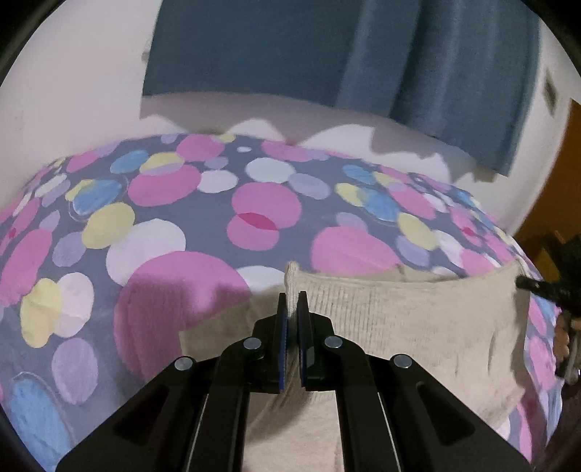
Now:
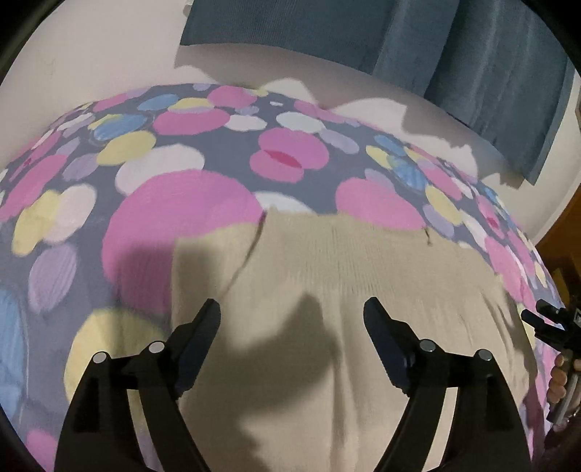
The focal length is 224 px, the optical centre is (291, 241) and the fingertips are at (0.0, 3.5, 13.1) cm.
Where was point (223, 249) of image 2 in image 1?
[223, 336]
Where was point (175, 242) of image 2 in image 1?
[179, 335]
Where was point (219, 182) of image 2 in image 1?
[203, 263]
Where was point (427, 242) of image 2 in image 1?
[401, 281]
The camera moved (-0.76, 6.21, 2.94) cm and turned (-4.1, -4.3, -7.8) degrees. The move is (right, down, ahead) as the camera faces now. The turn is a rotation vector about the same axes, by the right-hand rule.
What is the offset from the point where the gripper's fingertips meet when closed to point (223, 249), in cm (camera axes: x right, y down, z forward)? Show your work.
Same point in image 1: (223, 336)
Lens distortion: too large to triangulate
Depth ≈ 18.2 cm
Right of the camera ≈ -5.7 cm
Down from the camera ≈ 0.7 cm
From the fingertips = (right, down, depth) − fingertips = (-5.7, 0.7, 18.2) − (0.0, 3.5, 13.1) = (-5.7, -2.8, 5.1) cm
Between the fingers? no
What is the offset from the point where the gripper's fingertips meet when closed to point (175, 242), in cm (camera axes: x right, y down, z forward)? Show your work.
Same point in image 1: (179, 335)
Lens distortion: too large to triangulate
Depth ≈ 17.4 cm
Right of the camera ≈ -10.0 cm
Down from the camera ≈ 0.1 cm
From the fingertips = (right, down, depth) − fingertips = (-10.0, 0.1, 17.4) − (0.0, 3.5, 13.1) = (-10.0, -3.4, 4.3) cm
Between the fingers? no
